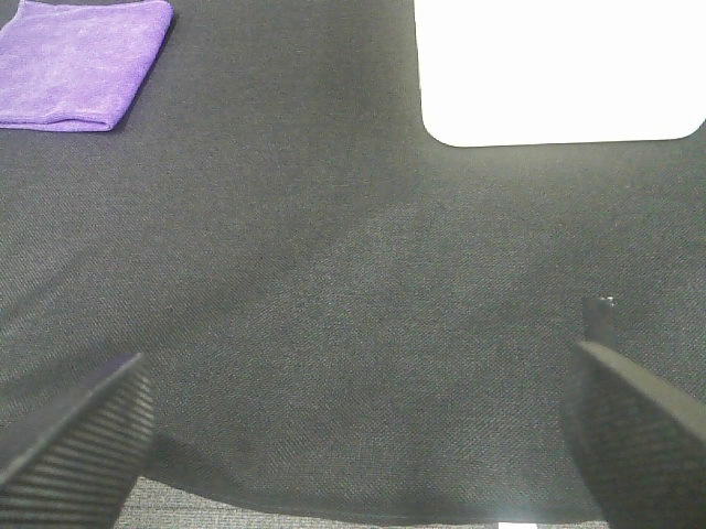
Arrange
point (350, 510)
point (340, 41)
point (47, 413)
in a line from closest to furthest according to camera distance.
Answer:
point (47, 413) → point (350, 510) → point (340, 41)

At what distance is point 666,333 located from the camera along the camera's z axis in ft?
1.122

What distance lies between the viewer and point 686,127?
0.414 meters

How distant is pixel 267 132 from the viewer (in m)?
0.461

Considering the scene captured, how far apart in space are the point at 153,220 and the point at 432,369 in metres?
0.232

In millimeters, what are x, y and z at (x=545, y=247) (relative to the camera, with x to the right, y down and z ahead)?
(133, 1, 383)

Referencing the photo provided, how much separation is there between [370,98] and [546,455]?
31.1cm

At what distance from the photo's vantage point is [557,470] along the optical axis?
302 millimetres

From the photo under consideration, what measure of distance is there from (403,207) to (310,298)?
0.099 metres

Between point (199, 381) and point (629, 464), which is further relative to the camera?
point (199, 381)

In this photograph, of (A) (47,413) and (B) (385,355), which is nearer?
(A) (47,413)

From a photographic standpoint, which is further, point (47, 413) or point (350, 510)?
point (350, 510)

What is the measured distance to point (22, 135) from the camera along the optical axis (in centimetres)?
47.2

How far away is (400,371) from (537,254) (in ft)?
0.421

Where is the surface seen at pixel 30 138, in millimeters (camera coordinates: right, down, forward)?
(-272, -91, 470)

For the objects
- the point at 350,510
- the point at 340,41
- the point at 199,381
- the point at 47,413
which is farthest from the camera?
the point at 340,41

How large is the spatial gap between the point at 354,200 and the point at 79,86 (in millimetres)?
277

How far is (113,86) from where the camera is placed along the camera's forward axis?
49.3 centimetres

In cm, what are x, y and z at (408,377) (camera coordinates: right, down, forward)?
(3.4, 8.0, 33.7)

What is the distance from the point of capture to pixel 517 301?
361 millimetres

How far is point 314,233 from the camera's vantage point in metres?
0.401

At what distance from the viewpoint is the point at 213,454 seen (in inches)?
12.50

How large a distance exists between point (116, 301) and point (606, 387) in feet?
1.139
